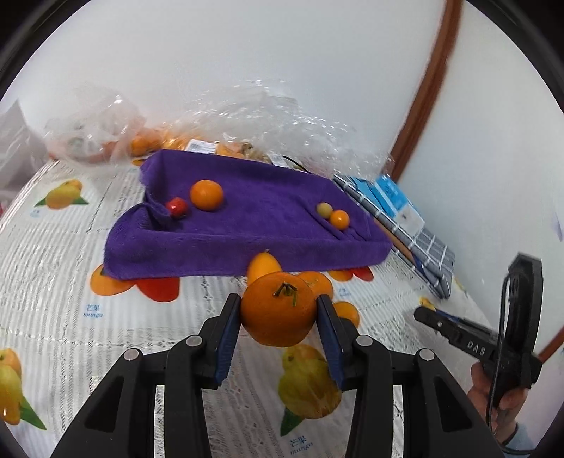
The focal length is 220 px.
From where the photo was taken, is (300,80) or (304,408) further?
(300,80)

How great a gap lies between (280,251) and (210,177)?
188 millimetres

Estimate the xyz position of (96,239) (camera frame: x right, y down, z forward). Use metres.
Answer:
(-0.178, -0.005, 0.157)

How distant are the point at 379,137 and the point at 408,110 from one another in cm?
18.6

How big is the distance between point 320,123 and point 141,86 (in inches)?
16.35

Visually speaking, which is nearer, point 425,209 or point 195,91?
point 195,91

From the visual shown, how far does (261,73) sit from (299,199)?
1.059 feet

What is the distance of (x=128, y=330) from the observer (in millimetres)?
117

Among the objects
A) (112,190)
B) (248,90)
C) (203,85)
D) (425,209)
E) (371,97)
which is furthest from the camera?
(425,209)

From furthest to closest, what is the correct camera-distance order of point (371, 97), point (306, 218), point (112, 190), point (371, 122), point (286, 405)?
point (371, 122) → point (371, 97) → point (306, 218) → point (112, 190) → point (286, 405)

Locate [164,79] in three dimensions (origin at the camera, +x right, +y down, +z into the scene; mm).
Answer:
(-239, -346, 304)

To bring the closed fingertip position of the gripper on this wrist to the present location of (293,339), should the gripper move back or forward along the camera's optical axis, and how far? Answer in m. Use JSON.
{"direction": "back", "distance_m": 0.026}

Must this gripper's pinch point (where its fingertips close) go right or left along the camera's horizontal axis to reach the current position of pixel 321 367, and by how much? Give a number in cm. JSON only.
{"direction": "right", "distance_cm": 3.4}

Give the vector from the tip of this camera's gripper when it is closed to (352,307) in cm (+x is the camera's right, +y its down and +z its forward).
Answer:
(6.4, 1.9, 4.4)

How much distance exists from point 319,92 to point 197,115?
1.030 feet

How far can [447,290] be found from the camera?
0.291 meters

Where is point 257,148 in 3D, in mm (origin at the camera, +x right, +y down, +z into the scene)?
(-44, -199, 416)

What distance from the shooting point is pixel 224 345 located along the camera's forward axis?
0.077m

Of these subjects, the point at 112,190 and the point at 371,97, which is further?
the point at 371,97

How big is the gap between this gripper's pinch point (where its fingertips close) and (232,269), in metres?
0.073

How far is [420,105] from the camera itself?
523 millimetres

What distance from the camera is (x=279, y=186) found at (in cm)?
37.9

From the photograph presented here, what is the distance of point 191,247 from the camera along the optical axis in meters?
0.162

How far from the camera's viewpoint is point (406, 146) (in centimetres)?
62.5

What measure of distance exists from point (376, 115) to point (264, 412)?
0.757 meters

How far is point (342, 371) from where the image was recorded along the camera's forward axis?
2.60 inches

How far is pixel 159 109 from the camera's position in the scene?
1.127 ft
